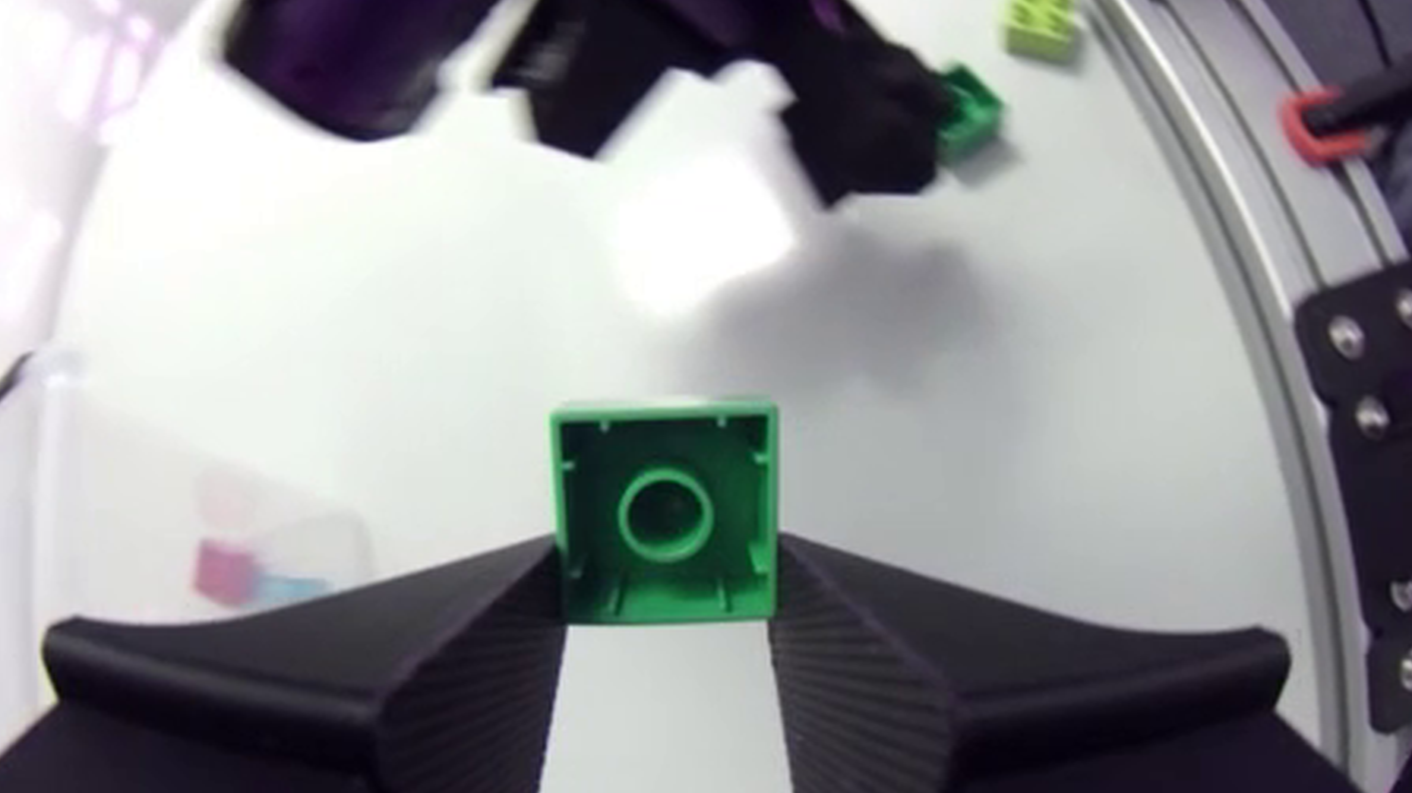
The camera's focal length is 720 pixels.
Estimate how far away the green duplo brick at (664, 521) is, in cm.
11.4
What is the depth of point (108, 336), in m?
0.480
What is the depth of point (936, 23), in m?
0.298
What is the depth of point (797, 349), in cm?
27.5
